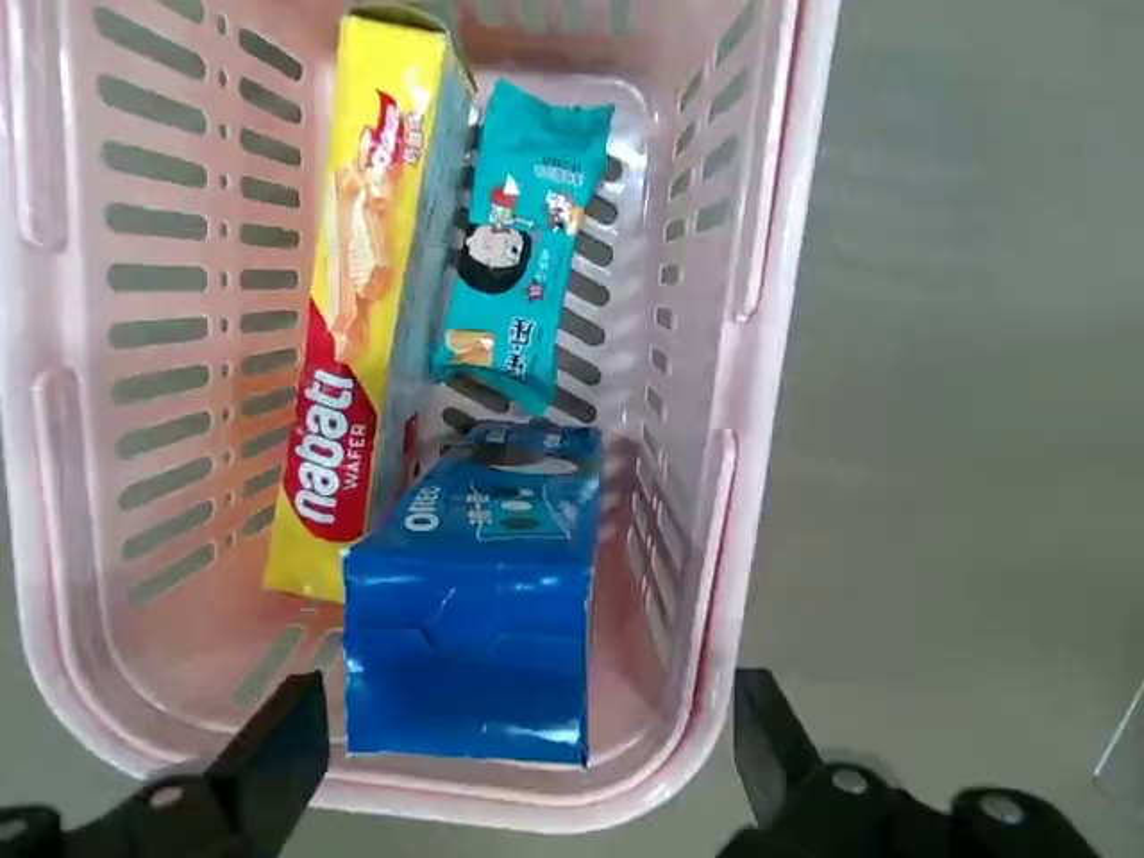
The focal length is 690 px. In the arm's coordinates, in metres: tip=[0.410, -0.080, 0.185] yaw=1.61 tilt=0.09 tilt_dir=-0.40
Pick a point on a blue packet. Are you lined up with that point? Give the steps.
Blue packet: pixel (474, 617)
Spot straight below the gripper: (539, 658)
Gap right in the image ≈ -0.015 m
Gap up in the image ≈ 0.011 m
Image right, in the arm's axes = (cos(yaw), sin(yaw)) = (cos(1.61), sin(1.61)) = (-0.039, 0.999)
Image up, in the arm's axes = (-sin(yaw), cos(yaw)) = (-0.999, -0.039)
Move = gap right × image right + gap up × image up = -0.015 × (-0.039, 0.999) + 0.011 × (-0.999, -0.039) = (-0.010, -0.015) m
Target = tip + move = (0.410, -0.080) + (-0.010, -0.015) = (0.400, -0.095) m
Length of the move = √((-0.010)² + (-0.015)²) = 0.018 m
Lined up (within 0.02 m)? 0.018 < 0.02, so yes
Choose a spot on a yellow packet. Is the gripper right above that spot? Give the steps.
Yellow packet: pixel (360, 322)
Spot straight below the gripper: (539, 658)
Gap right in the image ≈ -0.063 m
Gap up in the image ≈ 0.076 m
Image right, in the arm's axes = (cos(yaw), sin(yaw)) = (cos(1.61), sin(1.61)) = (-0.039, 0.999)
Image up, in the arm's axes = (-sin(yaw), cos(yaw)) = (-0.999, -0.039)
Move = gap right × image right + gap up × image up = -0.063 × (-0.039, 0.999) + 0.076 × (-0.999, -0.039) = (-0.073, -0.066) m
Target = tip + move = (0.410, -0.080) + (-0.073, -0.066) = (0.337, -0.146) m
Length of the move = √((-0.073)² + (-0.066)²) = 0.098 m
Lined up (within 0.02 m)? 0.098 ≥ 0.02, so no
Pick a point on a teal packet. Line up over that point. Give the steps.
Teal packet: pixel (521, 242)
Spot straight below the gripper: (539, 658)
Gap right in the image ≈ -0.017 m
Gap up in the image ≈ 0.105 m
Image right, in the arm's axes = (cos(yaw), sin(yaw)) = (cos(1.61), sin(1.61)) = (-0.039, 0.999)
Image up, in the arm's axes = (-sin(yaw), cos(yaw)) = (-0.999, -0.039)
Move = gap right × image right + gap up × image up = -0.017 × (-0.039, 0.999) + 0.105 × (-0.999, -0.039) = (-0.104, -0.021) m
Target = tip + move = (0.410, -0.080) + (-0.104, -0.021) = (0.306, -0.101) m
Length of the move = √((-0.104)² + (-0.021)²) = 0.106 m
Already lined up (within 0.02 m)? 0.106 ≥ 0.02, so no
